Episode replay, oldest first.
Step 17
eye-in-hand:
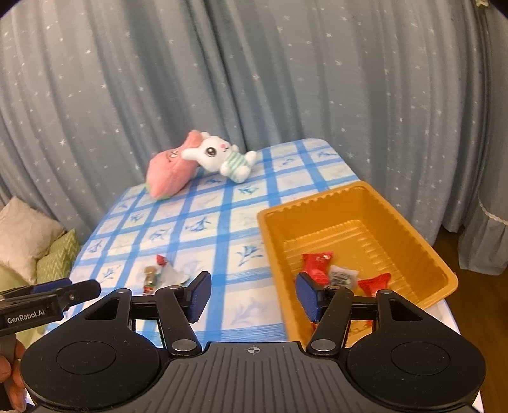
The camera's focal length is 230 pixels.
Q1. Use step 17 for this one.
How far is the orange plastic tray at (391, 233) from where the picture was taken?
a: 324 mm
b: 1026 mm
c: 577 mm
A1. a

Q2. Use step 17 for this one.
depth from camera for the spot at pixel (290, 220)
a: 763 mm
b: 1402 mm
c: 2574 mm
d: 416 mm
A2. d

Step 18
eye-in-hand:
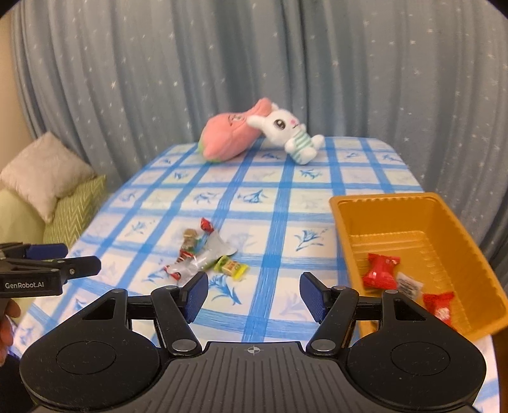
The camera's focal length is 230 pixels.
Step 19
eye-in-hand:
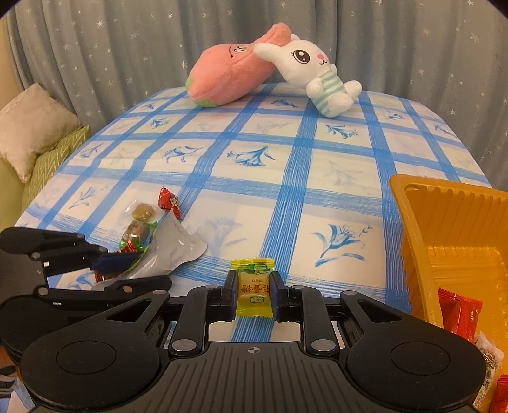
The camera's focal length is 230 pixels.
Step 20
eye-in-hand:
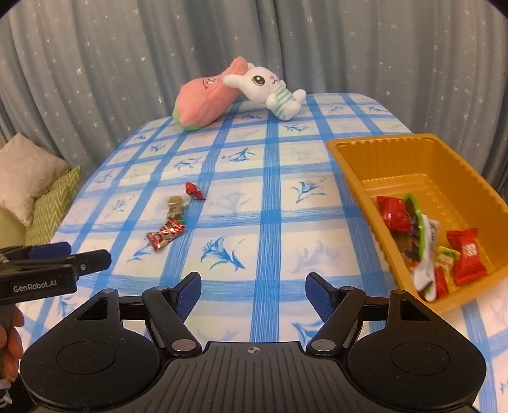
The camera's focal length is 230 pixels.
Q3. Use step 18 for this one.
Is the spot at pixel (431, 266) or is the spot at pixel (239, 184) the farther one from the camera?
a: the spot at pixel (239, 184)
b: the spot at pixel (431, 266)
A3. a

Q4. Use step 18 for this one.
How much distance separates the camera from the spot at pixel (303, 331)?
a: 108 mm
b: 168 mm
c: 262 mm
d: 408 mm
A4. c

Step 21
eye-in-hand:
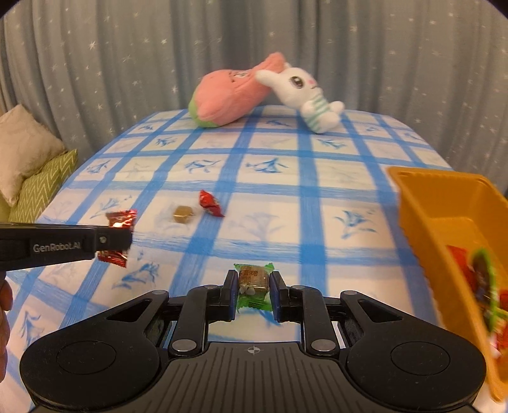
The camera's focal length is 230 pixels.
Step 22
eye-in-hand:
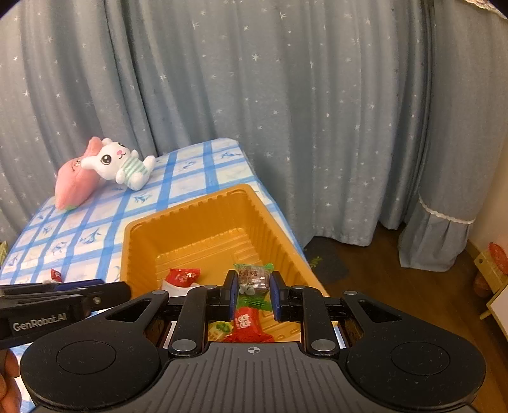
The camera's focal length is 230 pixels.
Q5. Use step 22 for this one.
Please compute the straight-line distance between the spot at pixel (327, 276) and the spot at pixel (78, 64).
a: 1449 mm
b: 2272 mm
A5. a

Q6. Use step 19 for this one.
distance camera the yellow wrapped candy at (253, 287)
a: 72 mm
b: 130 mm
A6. b

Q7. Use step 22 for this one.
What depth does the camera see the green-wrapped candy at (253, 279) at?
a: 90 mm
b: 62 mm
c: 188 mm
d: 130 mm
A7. d

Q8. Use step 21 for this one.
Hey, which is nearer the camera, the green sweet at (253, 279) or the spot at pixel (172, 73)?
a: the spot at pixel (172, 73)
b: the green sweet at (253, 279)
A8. b

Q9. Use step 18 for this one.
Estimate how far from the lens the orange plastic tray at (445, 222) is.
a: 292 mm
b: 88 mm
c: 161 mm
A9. a

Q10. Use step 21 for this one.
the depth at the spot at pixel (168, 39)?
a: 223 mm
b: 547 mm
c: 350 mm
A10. b

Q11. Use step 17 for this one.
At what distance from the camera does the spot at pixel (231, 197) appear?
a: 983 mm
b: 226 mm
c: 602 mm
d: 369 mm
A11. c

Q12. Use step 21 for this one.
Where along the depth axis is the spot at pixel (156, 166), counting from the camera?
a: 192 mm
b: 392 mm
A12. b

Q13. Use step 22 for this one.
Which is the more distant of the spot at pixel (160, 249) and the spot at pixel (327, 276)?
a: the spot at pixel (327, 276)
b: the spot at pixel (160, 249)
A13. a

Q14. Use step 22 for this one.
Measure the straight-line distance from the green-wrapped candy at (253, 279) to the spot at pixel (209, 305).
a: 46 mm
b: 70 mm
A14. a

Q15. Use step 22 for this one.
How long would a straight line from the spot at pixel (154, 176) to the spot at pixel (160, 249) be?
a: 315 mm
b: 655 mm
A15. a

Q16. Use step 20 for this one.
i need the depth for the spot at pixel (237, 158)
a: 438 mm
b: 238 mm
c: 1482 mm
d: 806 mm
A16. a

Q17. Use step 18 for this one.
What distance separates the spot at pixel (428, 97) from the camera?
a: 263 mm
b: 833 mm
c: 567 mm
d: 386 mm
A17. c

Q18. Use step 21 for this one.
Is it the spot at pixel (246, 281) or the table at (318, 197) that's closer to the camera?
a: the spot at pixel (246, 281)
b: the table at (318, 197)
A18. a

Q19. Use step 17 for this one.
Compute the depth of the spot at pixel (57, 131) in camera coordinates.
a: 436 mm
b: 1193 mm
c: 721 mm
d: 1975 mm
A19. c

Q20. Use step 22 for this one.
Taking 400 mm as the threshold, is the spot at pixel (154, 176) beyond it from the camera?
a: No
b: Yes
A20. b

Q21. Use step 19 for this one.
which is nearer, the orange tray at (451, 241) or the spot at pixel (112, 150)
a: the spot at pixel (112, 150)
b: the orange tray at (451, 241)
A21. b

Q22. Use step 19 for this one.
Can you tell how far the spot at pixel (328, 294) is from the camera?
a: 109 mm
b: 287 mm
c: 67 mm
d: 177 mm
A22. d

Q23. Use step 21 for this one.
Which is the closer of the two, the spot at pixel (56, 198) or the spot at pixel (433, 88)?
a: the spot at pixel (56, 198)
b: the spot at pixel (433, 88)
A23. a

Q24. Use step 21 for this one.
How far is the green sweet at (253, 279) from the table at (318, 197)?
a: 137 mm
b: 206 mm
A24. b

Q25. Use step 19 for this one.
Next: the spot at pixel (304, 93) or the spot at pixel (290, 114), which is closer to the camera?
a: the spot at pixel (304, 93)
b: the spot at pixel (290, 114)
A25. b

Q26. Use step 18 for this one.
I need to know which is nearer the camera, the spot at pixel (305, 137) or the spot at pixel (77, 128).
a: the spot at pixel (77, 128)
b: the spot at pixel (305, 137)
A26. b

